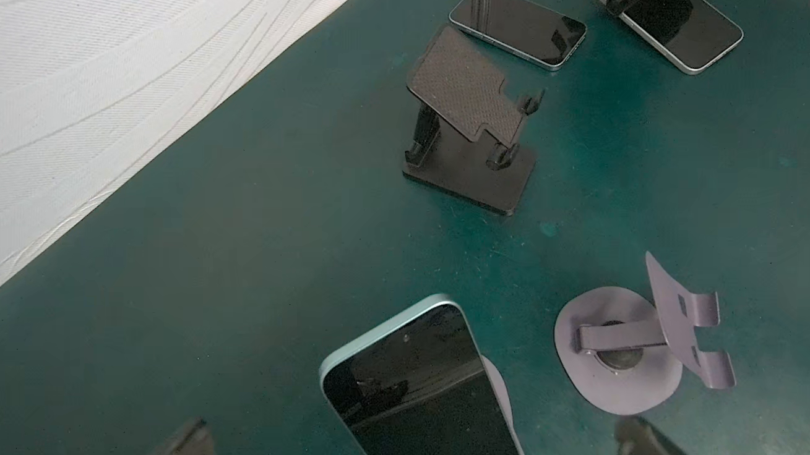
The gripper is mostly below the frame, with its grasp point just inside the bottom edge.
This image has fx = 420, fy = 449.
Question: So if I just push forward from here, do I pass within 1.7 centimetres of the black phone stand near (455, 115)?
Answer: No

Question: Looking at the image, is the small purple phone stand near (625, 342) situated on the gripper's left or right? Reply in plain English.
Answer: To grasp the small purple phone stand near (625, 342), the jaws have to slide right.

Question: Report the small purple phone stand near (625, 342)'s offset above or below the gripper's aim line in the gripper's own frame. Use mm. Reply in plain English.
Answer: The TCP, moving up or down in the gripper's frame to center on the small purple phone stand near (625, 342), needs to go 116 millimetres down.

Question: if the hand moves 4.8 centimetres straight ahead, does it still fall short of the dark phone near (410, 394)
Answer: Yes

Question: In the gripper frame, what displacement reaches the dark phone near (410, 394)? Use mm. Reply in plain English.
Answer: Measured from the fingertips in gripper coordinates, the dark phone near (410, 394) lies 1 millimetre right, 75 millimetres down and 78 millimetres forward.

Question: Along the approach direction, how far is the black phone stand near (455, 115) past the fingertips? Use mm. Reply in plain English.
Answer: Along the tool axis, the black phone stand near (455, 115) sits beyond the tool tip by 239 millimetres.

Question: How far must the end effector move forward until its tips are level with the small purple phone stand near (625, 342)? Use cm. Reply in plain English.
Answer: The fingertips would draw level with the small purple phone stand near (625, 342) after a forward move of 15.1 centimetres.

